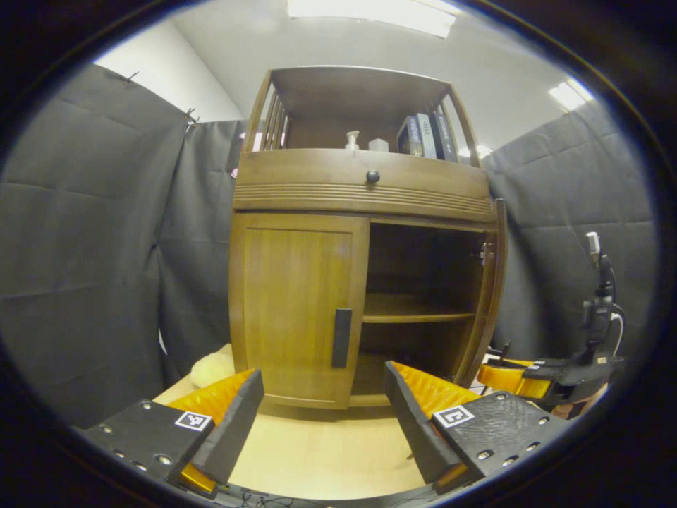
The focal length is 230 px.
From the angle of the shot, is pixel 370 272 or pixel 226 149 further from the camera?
pixel 226 149

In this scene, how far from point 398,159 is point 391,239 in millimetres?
404

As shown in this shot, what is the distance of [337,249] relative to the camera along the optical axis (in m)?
0.448

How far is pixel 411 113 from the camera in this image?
2.307 ft

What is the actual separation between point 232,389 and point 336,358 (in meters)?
0.347

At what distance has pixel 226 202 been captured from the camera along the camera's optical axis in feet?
3.513

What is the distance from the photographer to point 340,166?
0.450 m

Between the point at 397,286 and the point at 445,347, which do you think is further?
the point at 397,286

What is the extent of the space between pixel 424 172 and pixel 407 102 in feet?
1.667

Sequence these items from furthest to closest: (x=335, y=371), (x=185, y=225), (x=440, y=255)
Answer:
1. (x=185, y=225)
2. (x=440, y=255)
3. (x=335, y=371)

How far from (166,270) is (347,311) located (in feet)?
3.443

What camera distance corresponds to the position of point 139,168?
2.403 feet

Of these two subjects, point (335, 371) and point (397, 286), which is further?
point (397, 286)

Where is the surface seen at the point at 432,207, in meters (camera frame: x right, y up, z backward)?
(0.200, 0.111, -0.436)

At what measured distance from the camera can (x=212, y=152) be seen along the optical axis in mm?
1085

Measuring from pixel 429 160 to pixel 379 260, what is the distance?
45.5cm

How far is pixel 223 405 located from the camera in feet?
0.293

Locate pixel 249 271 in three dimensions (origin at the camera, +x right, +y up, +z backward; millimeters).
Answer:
(-188, -43, -448)

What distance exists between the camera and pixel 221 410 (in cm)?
8.4

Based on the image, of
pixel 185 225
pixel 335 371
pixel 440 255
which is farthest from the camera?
pixel 185 225

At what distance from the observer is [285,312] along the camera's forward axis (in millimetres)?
449

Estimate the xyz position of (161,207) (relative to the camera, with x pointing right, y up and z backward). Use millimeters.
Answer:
(-945, 291, -910)

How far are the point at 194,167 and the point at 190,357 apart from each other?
1.252 meters
